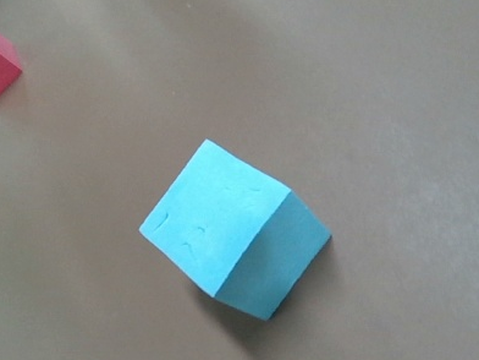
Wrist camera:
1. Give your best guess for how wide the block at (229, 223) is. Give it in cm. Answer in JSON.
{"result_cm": 8.2}
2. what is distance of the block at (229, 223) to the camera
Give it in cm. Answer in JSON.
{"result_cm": 21.8}
